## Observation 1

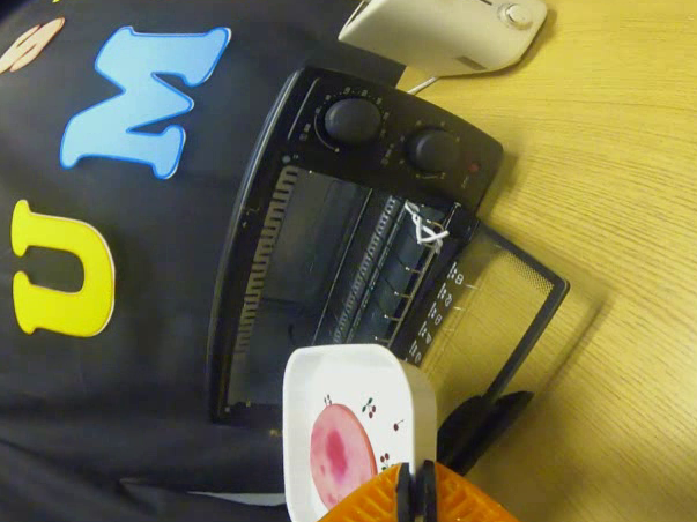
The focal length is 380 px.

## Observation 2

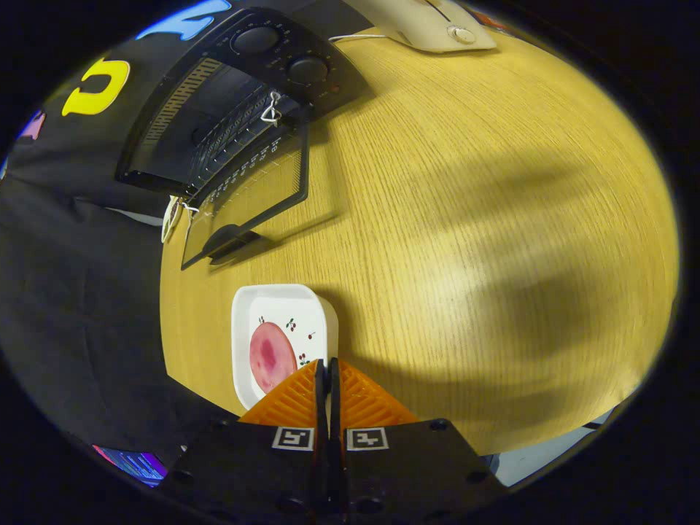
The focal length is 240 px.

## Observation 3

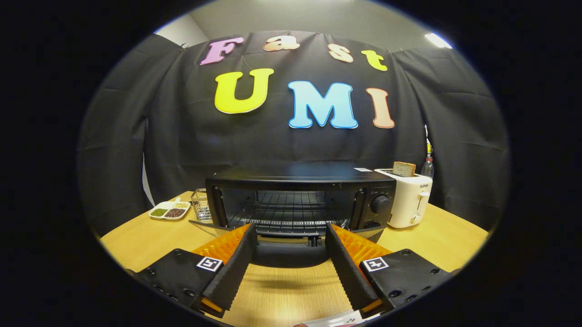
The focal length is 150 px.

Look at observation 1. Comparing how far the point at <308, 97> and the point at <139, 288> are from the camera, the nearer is the point at <308, 97>.
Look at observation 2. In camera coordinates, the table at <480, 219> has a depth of one hundred twenty-four millimetres.
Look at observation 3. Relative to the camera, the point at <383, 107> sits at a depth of seven hundred seven millimetres.
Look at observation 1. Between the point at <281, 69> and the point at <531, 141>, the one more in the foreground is the point at <531, 141>.
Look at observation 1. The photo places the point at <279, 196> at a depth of two hundred fifty-four millimetres.
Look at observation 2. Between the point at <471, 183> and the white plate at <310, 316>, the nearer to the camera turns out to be the point at <471, 183>.
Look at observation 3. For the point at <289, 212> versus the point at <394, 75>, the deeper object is the point at <394, 75>.
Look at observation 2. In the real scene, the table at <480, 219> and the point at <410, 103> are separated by one hundred thirty-eight millimetres, point to point.
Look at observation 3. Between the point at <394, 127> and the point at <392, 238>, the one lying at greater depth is the point at <394, 127>.
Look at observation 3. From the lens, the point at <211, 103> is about six hundred twelve millimetres away.
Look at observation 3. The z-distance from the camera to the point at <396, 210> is three hundred twenty-one millimetres.
